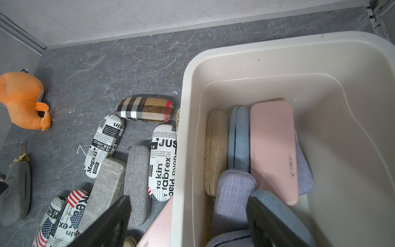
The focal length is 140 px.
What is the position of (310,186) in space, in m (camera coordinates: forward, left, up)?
(0.228, -0.199, -0.097)

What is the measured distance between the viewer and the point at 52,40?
0.594m

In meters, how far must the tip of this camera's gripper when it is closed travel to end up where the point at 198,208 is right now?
0.116

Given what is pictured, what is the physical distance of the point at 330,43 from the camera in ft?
0.517

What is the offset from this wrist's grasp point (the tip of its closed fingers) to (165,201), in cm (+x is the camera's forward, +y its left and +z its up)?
(21.9, 5.7, -11.5)

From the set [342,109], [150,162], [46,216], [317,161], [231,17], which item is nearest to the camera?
[342,109]

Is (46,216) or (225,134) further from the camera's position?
(46,216)

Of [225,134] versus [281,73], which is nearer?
[281,73]

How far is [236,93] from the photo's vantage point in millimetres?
255

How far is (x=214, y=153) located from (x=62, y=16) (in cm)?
68.2

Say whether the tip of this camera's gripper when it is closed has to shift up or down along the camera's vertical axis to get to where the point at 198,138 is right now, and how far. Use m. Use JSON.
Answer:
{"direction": "up", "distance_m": 0.030}

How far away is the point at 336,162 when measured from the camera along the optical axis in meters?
0.196

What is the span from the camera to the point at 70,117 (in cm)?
45.4

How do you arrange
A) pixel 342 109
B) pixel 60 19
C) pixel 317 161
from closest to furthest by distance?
pixel 342 109
pixel 317 161
pixel 60 19

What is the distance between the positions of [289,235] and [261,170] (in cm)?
19.3

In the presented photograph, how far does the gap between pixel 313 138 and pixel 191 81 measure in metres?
0.229

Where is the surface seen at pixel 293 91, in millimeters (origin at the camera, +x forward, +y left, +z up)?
(230, -173, 50)

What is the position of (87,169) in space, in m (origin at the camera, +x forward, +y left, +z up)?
(0.350, 0.258, -0.107)

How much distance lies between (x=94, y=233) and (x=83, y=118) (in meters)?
0.483

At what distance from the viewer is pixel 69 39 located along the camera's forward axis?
57.3cm

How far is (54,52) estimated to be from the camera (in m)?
0.581

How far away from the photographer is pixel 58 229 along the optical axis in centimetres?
31.4

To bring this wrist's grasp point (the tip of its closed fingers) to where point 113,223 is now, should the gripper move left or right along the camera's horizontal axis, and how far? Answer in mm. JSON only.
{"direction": "left", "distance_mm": 42}

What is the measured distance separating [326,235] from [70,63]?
2.755 feet

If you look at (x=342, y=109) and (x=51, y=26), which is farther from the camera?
(x=51, y=26)

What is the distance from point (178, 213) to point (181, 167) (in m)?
0.044

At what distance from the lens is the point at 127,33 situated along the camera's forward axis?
1.644ft
